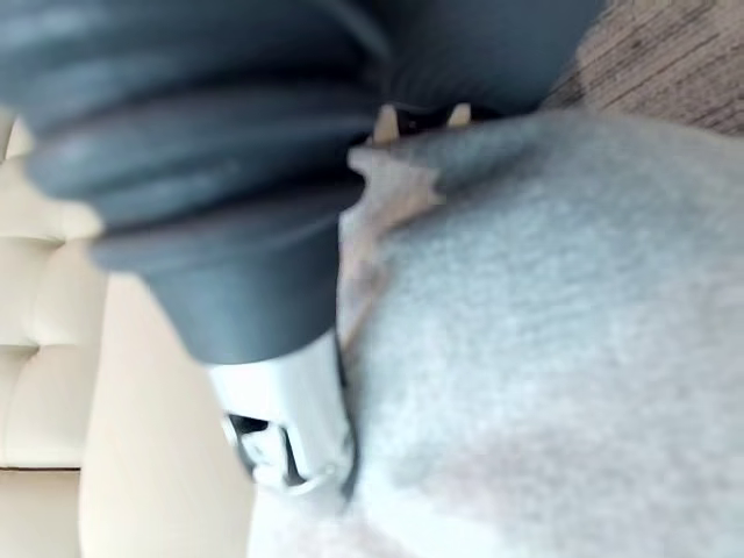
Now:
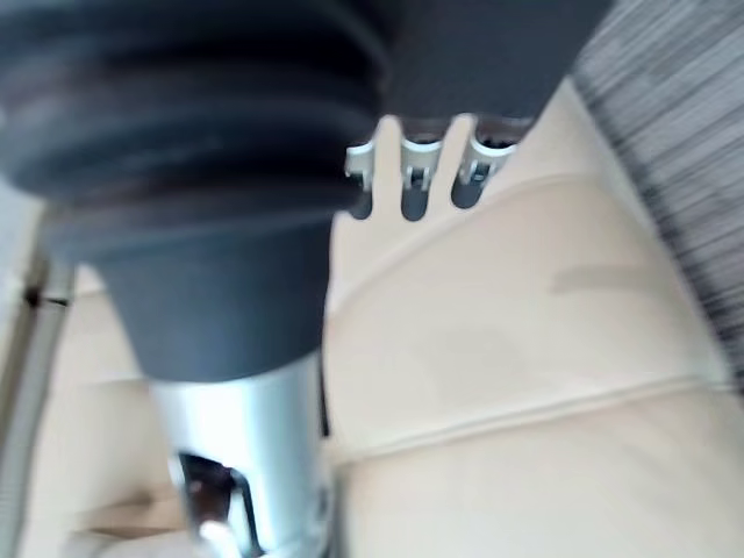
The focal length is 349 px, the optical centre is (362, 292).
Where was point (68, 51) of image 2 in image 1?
on the gripper
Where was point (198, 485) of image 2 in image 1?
on the gripper
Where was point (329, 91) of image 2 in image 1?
on the gripper
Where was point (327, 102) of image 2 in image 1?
on the gripper
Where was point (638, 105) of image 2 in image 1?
out of view
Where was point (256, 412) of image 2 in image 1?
on the gripper
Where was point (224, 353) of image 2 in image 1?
on the gripper
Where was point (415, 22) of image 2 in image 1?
on the gripper
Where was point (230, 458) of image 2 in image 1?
on the gripper
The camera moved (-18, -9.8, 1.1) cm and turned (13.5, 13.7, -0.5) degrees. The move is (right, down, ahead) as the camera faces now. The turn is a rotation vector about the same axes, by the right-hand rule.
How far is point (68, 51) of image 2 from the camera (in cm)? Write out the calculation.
In image 1: it moves with the camera, so can't triangulate
Depth ≈ 3.7 cm
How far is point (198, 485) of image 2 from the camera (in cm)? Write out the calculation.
In image 1: it moves with the camera, so can't triangulate
Depth ≈ 6.5 cm
